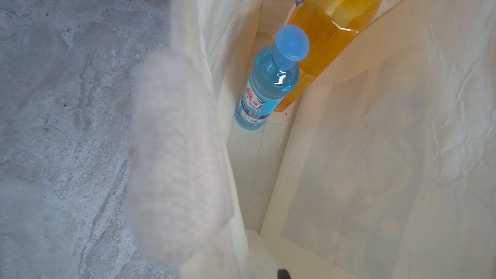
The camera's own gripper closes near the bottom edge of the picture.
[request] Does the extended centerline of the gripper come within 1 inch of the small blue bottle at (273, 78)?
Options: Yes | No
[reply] No
